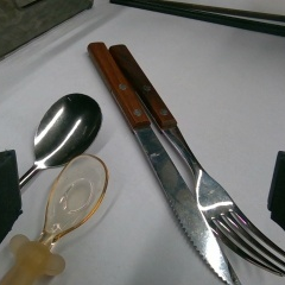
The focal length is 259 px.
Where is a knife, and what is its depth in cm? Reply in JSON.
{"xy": [154, 149], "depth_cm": 16.6}
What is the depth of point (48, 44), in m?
0.232
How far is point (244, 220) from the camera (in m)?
0.144
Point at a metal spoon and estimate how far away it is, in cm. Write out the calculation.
Position in the image: (65, 127)
Edges: (39, 125), (72, 158)
Span in the image = sqrt((72 - 39)^2 + (158 - 125)^2) = 47 px
Actual span ≈ 3.0 cm
Distance = focal length * actual span / span in the image = 259 * 3.0 / 47 = 16.5 cm
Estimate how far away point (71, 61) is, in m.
0.221
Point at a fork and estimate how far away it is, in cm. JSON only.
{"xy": [202, 184], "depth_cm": 15.6}
